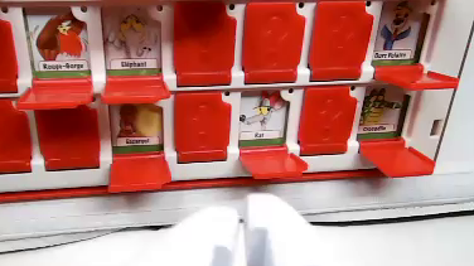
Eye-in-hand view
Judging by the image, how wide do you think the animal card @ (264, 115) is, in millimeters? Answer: 24mm
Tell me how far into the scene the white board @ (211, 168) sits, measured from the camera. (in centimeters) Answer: 22.4cm
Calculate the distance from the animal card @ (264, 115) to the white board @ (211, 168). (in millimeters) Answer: 38mm
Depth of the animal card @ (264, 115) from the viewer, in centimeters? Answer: 21.9cm
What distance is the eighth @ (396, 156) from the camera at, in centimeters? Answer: 22.3cm
